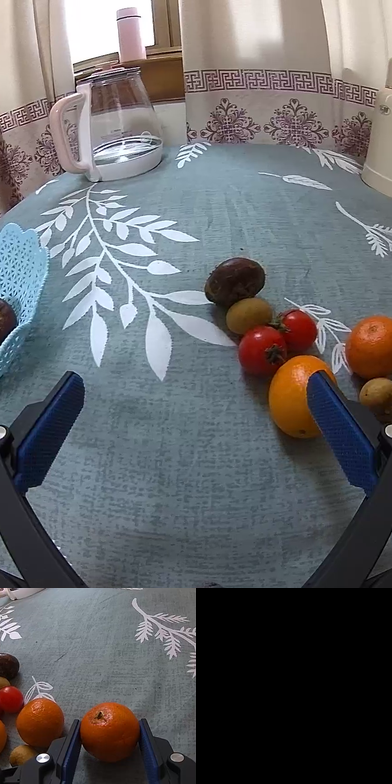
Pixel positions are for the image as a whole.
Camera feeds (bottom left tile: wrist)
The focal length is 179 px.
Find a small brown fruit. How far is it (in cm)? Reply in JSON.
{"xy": [23, 755], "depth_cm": 10.9}
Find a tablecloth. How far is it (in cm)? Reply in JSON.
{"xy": [111, 638], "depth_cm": 21.2}
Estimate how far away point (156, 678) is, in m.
0.16
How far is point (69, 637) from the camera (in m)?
0.23
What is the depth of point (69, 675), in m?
0.18
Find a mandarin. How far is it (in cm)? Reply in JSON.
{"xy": [109, 732], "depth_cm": 9.9}
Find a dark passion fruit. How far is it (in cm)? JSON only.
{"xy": [2, 666], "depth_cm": 17.5}
